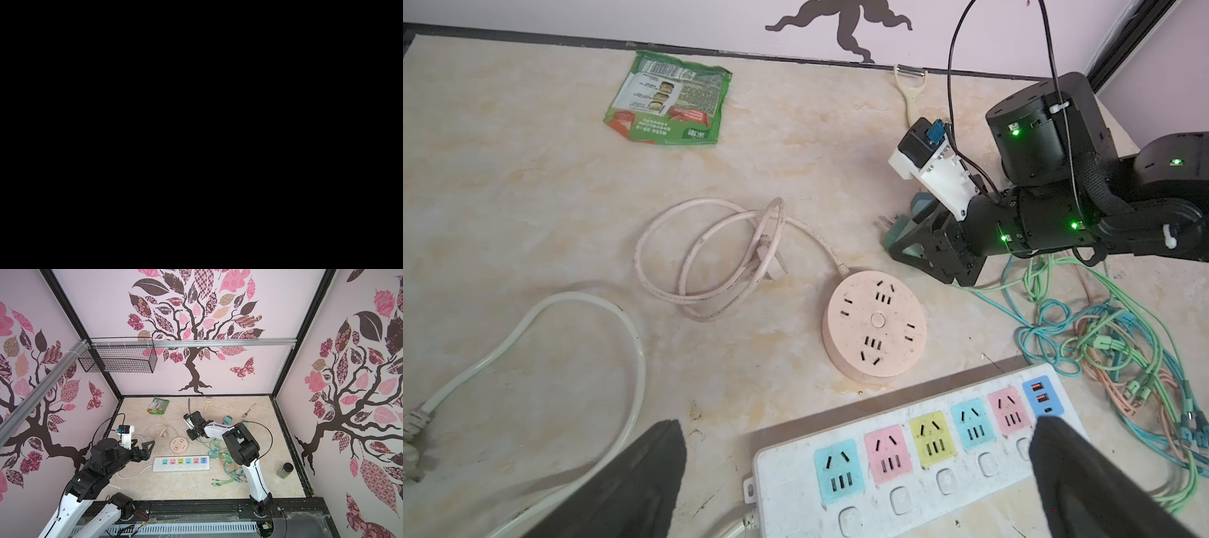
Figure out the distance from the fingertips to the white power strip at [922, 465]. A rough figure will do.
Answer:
roughly 0.25 meters
